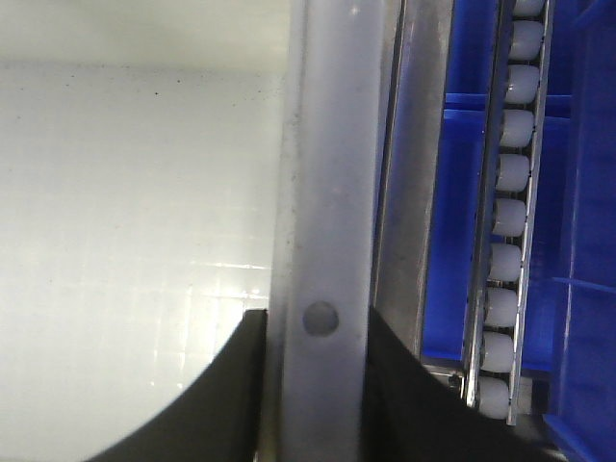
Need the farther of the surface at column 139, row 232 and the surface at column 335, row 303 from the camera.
the surface at column 139, row 232
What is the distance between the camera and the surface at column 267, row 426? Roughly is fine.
90 mm
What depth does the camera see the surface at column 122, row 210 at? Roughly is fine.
295 mm
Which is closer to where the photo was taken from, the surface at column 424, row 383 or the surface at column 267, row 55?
the surface at column 424, row 383
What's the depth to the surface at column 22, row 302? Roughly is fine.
301 mm
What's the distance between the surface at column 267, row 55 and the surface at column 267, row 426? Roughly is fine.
230 mm
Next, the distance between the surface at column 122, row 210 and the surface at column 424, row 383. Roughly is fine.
251 mm
